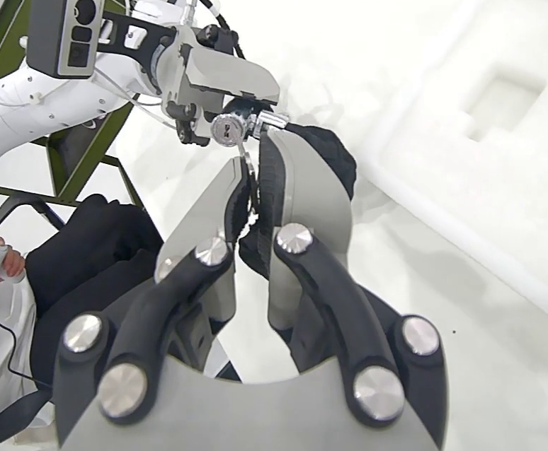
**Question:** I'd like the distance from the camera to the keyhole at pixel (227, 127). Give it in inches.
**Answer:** 7.0

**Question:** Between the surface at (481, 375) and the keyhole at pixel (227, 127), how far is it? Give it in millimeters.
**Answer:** 260

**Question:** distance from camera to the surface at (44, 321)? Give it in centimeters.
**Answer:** 76.8

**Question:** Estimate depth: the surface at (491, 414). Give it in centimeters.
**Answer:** 26.4

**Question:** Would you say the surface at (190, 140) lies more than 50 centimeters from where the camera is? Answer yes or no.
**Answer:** No

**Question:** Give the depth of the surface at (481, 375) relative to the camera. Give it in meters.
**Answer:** 0.269

